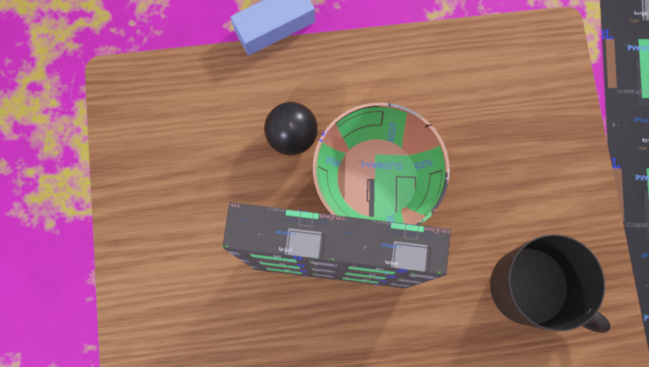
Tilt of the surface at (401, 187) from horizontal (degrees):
0
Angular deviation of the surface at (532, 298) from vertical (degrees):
90
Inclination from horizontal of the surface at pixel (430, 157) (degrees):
64
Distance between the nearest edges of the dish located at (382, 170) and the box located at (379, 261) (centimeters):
1.2
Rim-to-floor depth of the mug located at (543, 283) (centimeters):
8.5
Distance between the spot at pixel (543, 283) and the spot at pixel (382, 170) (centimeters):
20.5
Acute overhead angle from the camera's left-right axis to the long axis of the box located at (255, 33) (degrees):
28
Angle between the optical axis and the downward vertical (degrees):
11
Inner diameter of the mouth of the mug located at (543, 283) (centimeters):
8.6
